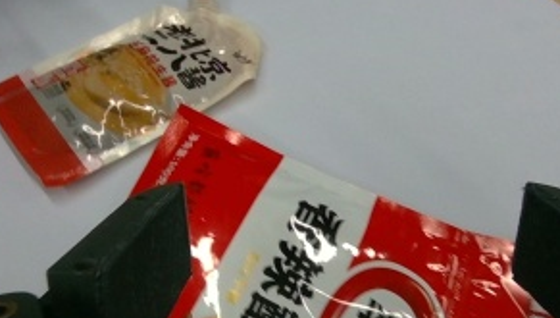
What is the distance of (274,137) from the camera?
25.9cm

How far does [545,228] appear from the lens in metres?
0.084

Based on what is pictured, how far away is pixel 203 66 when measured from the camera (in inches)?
10.97

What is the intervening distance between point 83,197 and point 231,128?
0.090 meters

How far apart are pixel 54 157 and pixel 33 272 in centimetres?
6.2

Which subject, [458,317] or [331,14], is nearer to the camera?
[458,317]

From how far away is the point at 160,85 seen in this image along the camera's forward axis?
0.261 meters

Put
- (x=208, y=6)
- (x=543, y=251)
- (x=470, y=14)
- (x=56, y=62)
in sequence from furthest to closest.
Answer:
1. (x=470, y=14)
2. (x=208, y=6)
3. (x=56, y=62)
4. (x=543, y=251)

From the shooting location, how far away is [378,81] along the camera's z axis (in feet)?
0.944

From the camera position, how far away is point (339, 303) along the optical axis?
19.9 cm

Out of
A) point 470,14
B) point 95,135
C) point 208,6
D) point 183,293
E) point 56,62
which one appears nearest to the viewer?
point 183,293

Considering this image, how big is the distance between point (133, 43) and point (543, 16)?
32.4cm

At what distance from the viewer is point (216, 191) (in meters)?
0.218

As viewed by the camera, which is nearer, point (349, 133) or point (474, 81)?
point (349, 133)

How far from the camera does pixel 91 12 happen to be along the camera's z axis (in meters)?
0.317

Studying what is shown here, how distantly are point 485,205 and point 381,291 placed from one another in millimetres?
87

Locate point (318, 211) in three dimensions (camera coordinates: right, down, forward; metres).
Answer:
(0.021, 0.028, 0.221)

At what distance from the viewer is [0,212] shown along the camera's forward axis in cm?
22.7

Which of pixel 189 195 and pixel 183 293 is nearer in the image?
pixel 183 293

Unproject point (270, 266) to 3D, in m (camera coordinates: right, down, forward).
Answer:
(-0.004, 0.053, 0.203)

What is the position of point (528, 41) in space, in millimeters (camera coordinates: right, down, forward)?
(197, -94, 319)

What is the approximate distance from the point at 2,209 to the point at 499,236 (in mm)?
268

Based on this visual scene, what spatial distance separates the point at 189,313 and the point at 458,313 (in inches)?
5.07
